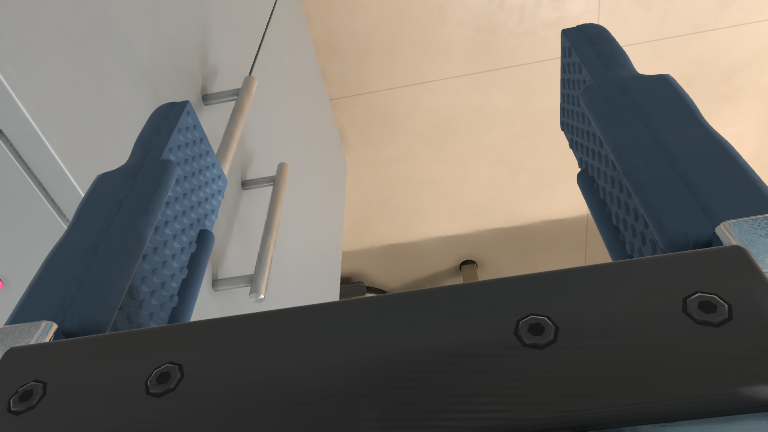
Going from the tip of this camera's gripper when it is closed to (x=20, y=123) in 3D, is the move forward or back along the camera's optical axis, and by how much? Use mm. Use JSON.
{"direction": "forward", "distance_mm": 119}

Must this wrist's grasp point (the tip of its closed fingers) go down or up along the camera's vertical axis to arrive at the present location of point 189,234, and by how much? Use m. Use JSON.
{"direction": "down", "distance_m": 0.032}

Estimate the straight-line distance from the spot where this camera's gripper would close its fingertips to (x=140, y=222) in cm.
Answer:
6.8

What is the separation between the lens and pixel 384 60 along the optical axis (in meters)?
1.103

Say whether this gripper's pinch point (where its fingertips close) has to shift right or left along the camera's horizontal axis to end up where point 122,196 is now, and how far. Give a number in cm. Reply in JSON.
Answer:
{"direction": "left", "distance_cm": 5.3}

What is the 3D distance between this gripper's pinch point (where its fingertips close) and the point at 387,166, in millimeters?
1121

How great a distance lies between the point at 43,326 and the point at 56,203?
24.7cm

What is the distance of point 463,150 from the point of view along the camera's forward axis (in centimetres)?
124.4

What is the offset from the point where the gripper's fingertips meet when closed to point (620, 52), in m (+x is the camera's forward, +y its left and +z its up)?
(-0.029, -0.053, 0.008)

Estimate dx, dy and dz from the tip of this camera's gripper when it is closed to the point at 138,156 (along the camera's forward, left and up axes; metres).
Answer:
(-0.023, 0.055, -0.014)

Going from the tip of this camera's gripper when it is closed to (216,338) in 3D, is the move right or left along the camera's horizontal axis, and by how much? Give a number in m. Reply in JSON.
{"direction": "left", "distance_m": 0.019}

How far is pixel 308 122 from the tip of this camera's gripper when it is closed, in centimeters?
72.8

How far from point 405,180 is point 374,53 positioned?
1.038 feet

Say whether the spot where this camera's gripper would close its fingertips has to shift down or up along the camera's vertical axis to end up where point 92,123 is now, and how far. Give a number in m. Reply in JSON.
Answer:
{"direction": "up", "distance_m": 0.024}

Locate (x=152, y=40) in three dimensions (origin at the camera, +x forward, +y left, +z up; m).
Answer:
(0.403, 0.166, 0.126)

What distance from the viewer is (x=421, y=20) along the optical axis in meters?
1.052

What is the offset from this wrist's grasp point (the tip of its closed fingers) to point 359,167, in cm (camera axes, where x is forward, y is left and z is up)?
(111.8, 5.4, 8.1)

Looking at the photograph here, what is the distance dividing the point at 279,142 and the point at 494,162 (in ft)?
2.269

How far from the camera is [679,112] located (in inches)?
4.00

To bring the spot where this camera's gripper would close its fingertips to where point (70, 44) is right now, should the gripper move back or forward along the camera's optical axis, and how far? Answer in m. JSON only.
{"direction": "forward", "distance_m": 0.157}
